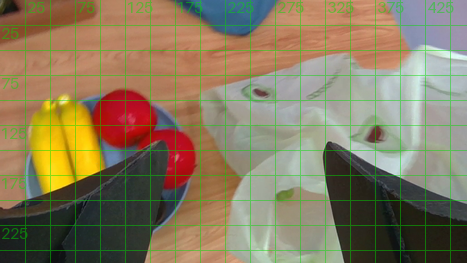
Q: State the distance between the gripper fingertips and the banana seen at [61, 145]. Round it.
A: 30cm
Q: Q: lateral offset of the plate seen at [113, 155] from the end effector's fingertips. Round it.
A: left 19cm
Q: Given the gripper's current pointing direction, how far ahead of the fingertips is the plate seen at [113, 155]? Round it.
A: 13cm
